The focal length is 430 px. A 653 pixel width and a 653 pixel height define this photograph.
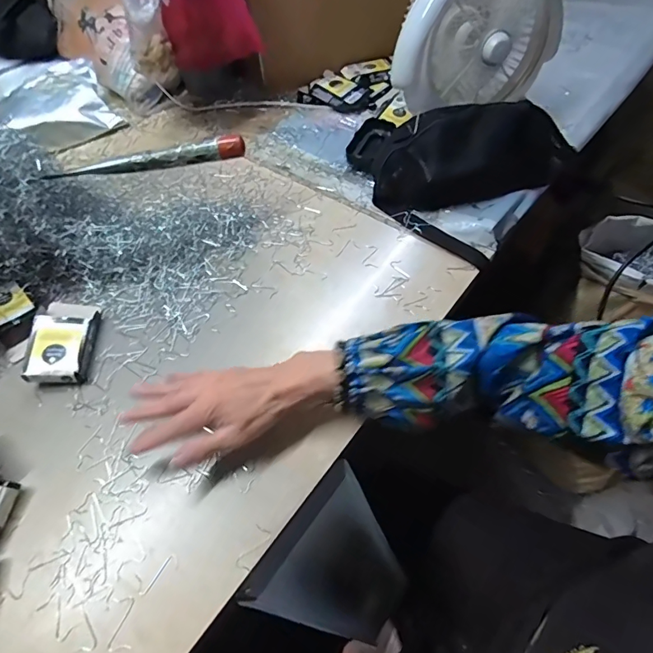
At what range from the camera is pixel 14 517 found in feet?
1.283

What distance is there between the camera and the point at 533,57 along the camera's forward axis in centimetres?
67.8

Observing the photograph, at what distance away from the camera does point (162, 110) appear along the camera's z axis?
767 mm

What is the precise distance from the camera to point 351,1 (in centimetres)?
72.9

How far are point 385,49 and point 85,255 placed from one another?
66.0 cm

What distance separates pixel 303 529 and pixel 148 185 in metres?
0.537

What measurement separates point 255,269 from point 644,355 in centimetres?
41.1

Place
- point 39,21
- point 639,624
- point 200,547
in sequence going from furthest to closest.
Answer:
1. point 39,21
2. point 200,547
3. point 639,624

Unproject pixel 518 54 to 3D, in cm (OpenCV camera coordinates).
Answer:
(30.4, -43.1, 68.6)

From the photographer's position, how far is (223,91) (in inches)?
31.01

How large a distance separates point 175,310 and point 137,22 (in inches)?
15.08

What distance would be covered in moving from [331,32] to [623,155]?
752 mm

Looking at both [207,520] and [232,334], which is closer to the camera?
[207,520]

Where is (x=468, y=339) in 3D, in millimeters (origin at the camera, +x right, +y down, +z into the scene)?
(113, 10, 344)

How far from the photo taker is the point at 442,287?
1.708 ft

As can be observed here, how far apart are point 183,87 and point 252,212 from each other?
0.375 m

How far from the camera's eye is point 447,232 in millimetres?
564

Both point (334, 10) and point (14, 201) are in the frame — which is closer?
point (14, 201)

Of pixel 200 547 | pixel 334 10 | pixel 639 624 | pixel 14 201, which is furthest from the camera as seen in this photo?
pixel 334 10

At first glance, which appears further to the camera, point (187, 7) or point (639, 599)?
point (187, 7)

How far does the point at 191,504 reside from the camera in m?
0.392

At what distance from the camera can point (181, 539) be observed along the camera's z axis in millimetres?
375

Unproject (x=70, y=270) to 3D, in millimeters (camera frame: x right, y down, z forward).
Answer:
(-314, -69, 530)
